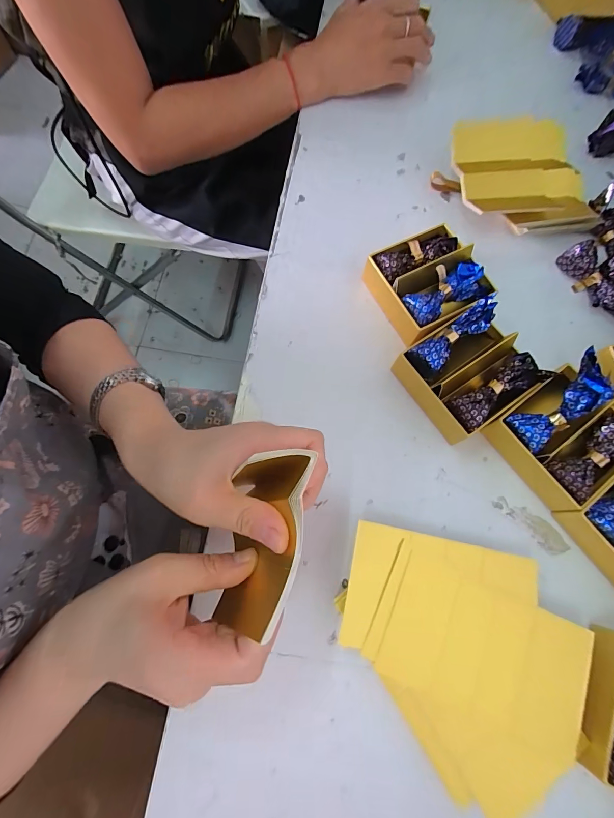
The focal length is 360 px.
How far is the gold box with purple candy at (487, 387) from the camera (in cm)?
29.9
